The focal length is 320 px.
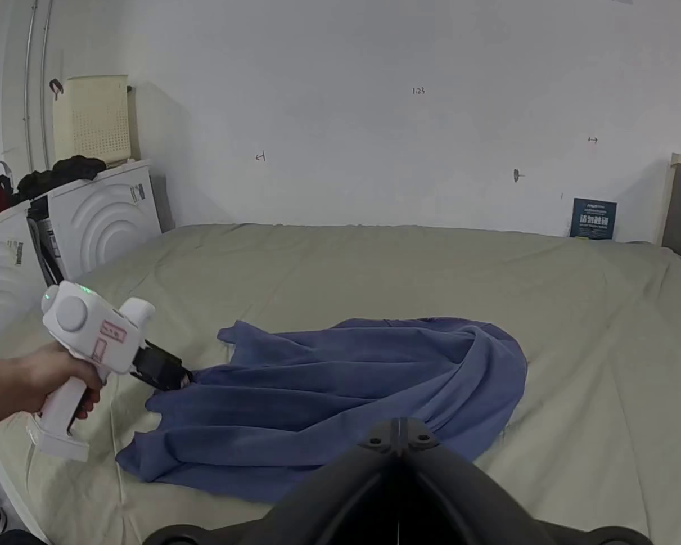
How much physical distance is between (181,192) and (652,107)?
2.054m

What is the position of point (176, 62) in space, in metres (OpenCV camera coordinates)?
(-0.834, -0.996, 1.216)

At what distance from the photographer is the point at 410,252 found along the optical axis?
82.7 centimetres

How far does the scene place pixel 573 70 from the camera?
72.4cm

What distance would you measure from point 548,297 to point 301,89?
1084 mm

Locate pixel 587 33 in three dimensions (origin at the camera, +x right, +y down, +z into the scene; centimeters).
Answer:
(76.9, -83.4, 64.3)

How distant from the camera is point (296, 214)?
130.4 centimetres

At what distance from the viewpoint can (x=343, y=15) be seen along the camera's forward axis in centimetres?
92.0

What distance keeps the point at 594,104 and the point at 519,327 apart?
90.5 cm

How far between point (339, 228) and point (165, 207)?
1088mm

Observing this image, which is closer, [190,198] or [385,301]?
[385,301]

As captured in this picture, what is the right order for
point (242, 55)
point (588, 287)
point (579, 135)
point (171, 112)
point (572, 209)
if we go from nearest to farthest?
point (588, 287), point (579, 135), point (572, 209), point (242, 55), point (171, 112)

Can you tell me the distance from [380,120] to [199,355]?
935 millimetres

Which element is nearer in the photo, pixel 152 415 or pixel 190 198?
pixel 152 415

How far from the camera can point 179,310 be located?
63.8 cm

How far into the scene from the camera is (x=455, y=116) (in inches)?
37.24

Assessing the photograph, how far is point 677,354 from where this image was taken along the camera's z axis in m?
0.296

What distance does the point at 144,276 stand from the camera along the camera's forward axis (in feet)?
2.795

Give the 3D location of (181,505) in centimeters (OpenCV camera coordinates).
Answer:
(-18.0, 23.6, 25.4)

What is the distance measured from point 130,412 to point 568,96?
4.482ft

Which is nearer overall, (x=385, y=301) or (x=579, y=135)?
(x=385, y=301)

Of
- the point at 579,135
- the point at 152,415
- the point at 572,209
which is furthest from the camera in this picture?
the point at 572,209

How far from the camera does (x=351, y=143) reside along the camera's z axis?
1.108m
